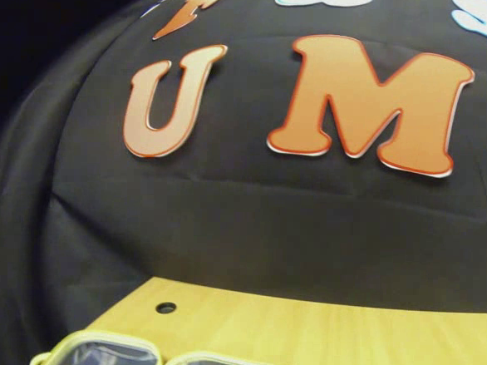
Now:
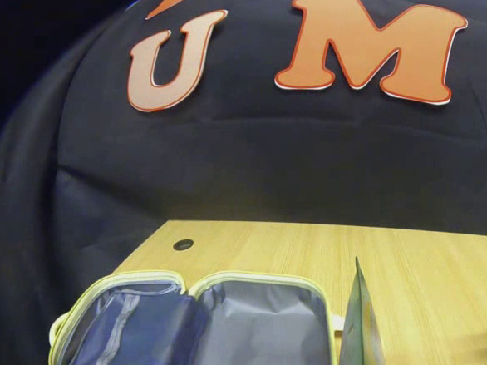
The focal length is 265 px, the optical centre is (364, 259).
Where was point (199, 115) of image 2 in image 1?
[189, 170]
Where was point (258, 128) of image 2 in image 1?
[248, 194]
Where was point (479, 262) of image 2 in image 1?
[474, 342]
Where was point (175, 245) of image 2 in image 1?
[158, 307]
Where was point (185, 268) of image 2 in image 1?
[164, 337]
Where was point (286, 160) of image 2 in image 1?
[276, 232]
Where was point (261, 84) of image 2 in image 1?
[253, 143]
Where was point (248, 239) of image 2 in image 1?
[232, 310]
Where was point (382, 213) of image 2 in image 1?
[374, 291]
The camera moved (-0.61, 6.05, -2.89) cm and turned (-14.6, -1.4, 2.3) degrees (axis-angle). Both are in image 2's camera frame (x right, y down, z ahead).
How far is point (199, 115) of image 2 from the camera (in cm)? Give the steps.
In image 1: (189, 170)
Lens distortion: too large to triangulate
Estimated depth ≈ 45.0 cm
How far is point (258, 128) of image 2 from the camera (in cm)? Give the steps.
In image 1: (248, 194)
Lens distortion: too large to triangulate
Estimated depth ≈ 50.4 cm
